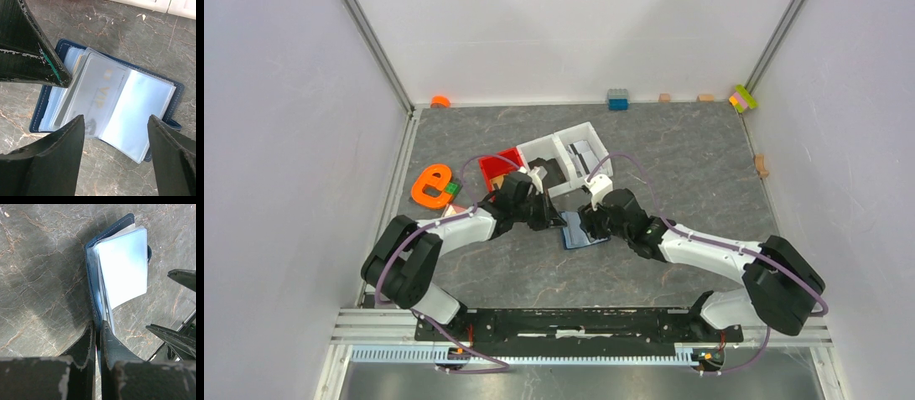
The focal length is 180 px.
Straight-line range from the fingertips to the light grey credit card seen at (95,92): 1.9 inches.
